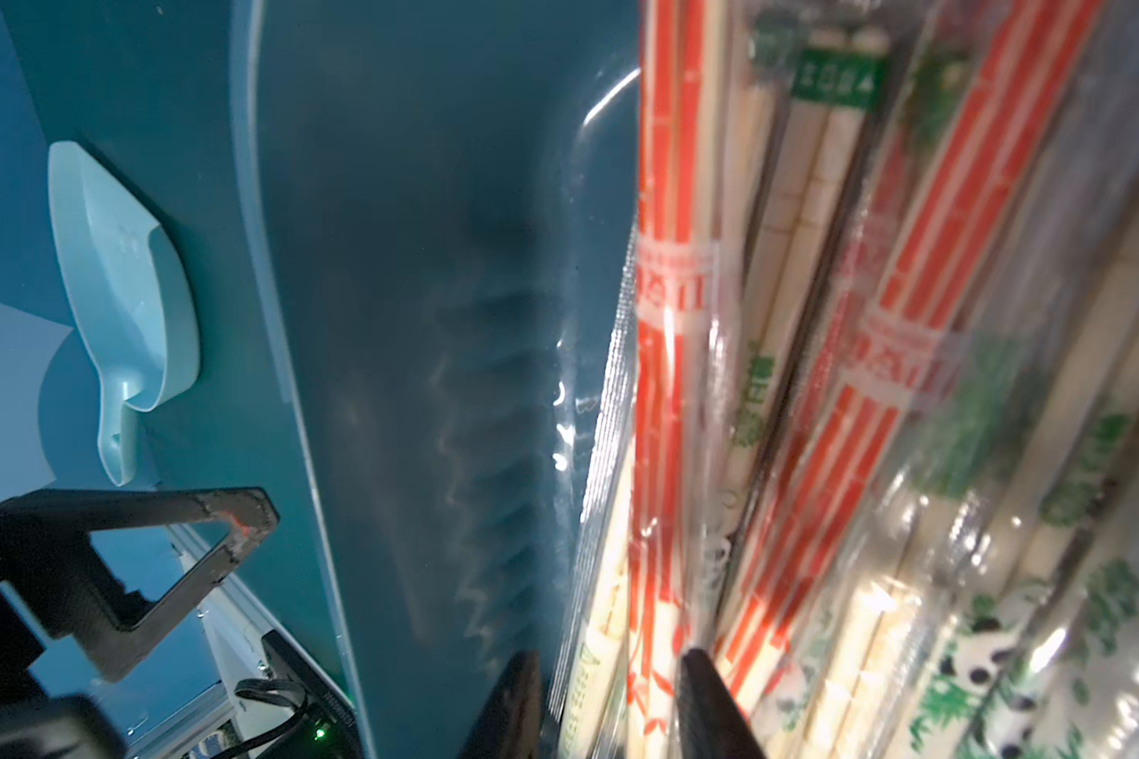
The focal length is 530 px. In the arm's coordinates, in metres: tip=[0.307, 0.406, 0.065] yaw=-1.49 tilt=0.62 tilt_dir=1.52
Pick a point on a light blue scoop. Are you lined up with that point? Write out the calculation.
Light blue scoop: pixel (120, 263)
Where the gripper would land, going straight down: (632, 655)
Gap right in the image ≈ -0.410 m
Gap up in the image ≈ 0.029 m
Image right, in the arm's axes = (cos(yaw), sin(yaw)) = (cos(-1.49), sin(-1.49)) = (0.081, -0.997)
Image up, in the arm's axes = (-sin(yaw), cos(yaw)) = (0.997, 0.081)
Move = gap right * image right + gap up * image up = -0.410 * (0.081, -0.997) + 0.029 * (0.997, 0.081) = (-0.004, 0.411) m
Goal = tip + move = (0.307, 0.406) + (-0.004, 0.411) = (0.303, 0.817) m
Distance to move = sqrt((-0.004)^2 + 0.411^2) = 0.411 m
Lined up (within 0.02 m)? 0.411 >= 0.02, so no
